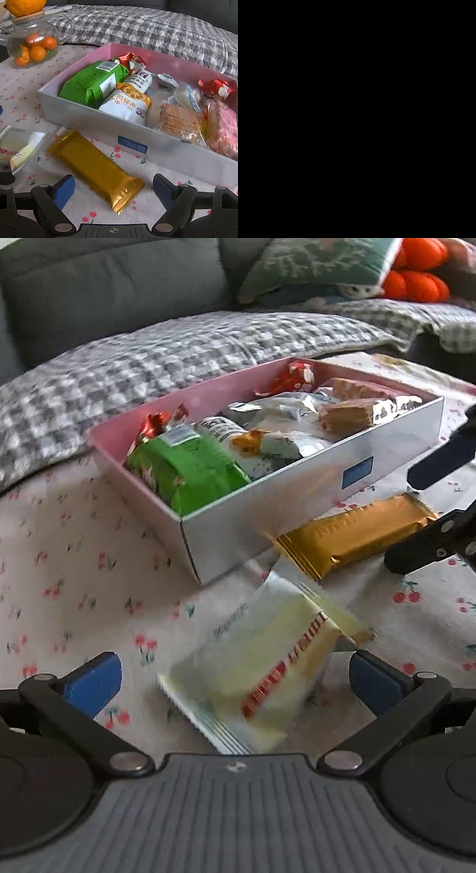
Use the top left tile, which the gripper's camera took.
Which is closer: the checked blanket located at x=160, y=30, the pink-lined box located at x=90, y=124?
the pink-lined box

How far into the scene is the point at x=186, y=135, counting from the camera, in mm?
144 millimetres

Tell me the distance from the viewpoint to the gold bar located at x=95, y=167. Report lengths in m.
0.157 metres

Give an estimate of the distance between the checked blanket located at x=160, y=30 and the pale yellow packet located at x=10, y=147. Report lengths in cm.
37.4 centimetres

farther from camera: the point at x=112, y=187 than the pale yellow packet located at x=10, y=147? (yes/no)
no

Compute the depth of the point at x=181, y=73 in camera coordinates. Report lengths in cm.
29.3 centimetres

